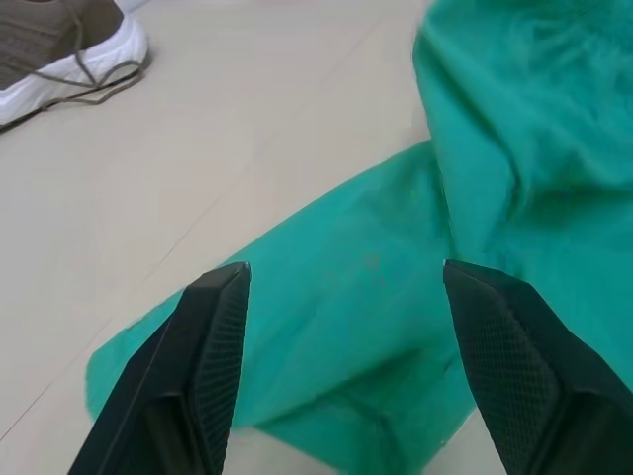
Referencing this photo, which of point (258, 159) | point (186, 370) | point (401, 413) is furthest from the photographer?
point (258, 159)

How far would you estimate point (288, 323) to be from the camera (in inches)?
7.54

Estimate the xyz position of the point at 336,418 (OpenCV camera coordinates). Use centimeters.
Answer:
(0.8, 7.4, 16.2)

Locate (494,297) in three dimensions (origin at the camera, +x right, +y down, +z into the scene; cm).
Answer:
(3.4, 1.1, 7.5)

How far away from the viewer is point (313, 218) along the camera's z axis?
239 mm

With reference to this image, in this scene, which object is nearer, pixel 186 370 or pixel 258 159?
pixel 186 370

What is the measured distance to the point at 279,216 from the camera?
265mm

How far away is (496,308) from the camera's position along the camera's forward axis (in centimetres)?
7.4

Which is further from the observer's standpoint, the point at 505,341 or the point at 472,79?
the point at 472,79

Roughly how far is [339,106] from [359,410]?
0.26 m

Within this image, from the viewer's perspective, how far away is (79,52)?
425 millimetres

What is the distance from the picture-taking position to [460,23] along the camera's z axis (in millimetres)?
177

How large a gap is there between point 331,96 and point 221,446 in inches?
13.20

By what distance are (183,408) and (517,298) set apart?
6.1 cm

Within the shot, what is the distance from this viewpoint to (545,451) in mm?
61

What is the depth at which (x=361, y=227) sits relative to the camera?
22.2cm

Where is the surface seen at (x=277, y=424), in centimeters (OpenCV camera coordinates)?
(-1.7, 7.8, 16.6)

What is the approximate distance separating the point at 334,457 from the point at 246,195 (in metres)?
0.19

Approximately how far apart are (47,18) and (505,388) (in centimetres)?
52.2

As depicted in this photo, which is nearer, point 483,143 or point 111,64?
point 483,143

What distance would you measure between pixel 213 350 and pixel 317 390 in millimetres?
108

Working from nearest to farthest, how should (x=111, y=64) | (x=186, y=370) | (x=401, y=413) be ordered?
(x=186, y=370)
(x=401, y=413)
(x=111, y=64)

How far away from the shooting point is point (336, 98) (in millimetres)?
355
